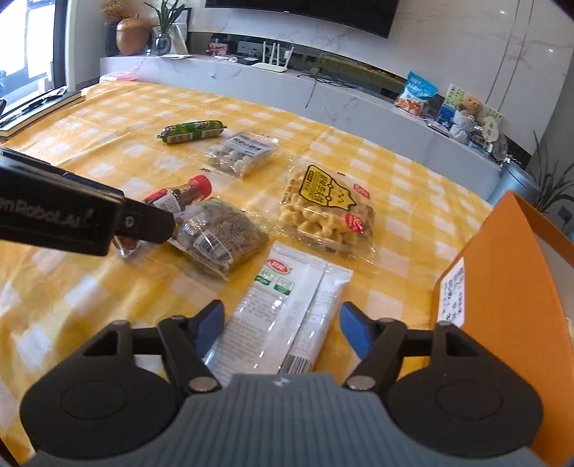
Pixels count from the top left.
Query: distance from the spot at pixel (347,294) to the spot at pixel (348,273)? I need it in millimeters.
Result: 16 mm
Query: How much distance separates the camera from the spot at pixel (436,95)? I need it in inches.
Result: 47.9 in
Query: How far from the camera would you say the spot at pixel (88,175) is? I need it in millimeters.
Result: 232 mm
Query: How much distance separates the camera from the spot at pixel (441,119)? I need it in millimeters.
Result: 1268 mm
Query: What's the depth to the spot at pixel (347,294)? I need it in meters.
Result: 0.194 m
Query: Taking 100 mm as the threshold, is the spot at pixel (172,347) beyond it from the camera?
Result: no
